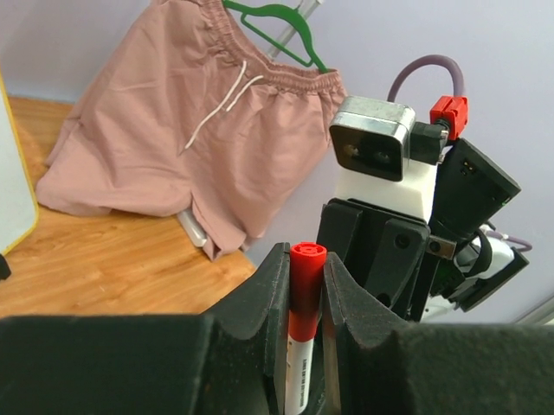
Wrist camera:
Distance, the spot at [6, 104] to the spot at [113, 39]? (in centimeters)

43.9 centimeters

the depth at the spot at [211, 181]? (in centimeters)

79.8 centimeters

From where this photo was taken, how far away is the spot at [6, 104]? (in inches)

18.3 inches

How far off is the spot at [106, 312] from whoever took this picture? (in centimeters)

54.1 centimeters

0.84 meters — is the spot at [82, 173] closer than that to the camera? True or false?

True

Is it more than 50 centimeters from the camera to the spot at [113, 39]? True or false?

True

